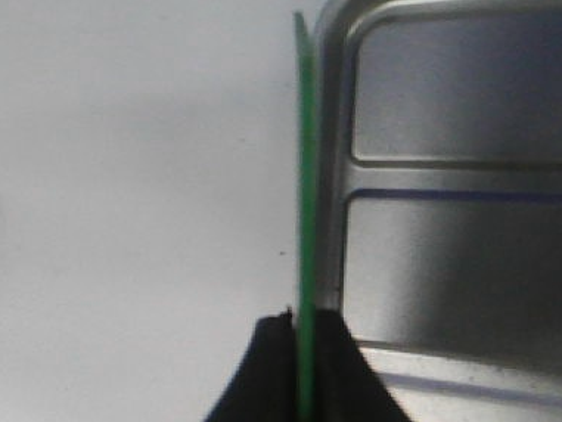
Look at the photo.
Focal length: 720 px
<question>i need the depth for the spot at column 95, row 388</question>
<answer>22.0 cm, roughly.</answer>
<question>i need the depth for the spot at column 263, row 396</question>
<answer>8.9 cm, roughly.</answer>
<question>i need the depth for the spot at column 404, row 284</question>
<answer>17.8 cm, roughly.</answer>
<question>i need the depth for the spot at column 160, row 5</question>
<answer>21.9 cm, roughly.</answer>
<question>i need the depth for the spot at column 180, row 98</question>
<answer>21.4 cm, roughly.</answer>
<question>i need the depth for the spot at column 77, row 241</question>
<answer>22.7 cm, roughly.</answer>
